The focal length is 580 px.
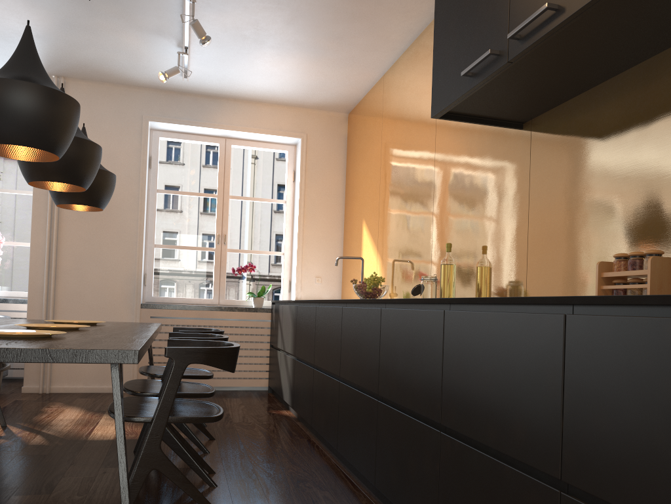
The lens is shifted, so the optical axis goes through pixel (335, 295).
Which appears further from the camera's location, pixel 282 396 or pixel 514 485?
pixel 282 396

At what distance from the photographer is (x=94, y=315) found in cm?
520

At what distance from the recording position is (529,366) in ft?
4.76

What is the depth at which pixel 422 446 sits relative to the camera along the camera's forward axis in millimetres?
2054

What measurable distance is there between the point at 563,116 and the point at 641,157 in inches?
20.6

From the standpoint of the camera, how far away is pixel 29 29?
2326 mm

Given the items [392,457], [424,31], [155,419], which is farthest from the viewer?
[424,31]

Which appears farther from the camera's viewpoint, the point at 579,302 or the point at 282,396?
the point at 282,396

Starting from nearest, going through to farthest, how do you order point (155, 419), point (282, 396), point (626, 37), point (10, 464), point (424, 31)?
point (626, 37), point (155, 419), point (10, 464), point (424, 31), point (282, 396)

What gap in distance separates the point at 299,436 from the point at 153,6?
118 inches

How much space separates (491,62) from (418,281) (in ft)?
6.35

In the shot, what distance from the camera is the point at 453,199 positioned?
347 cm

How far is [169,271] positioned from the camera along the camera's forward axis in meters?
54.4

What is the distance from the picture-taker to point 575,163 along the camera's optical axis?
2397 mm

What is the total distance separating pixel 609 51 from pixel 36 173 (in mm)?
2569

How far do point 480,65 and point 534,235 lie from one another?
2.70ft

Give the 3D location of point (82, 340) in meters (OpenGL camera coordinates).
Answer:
(-0.97, -0.17, -2.22)

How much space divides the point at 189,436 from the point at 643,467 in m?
2.61

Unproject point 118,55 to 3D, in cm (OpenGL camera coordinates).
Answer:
(-174, 192, -463)

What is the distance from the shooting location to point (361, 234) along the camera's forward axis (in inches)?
206

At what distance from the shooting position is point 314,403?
3694mm

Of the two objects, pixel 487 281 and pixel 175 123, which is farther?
pixel 175 123

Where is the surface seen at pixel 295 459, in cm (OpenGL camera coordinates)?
(-22, -90, -320)
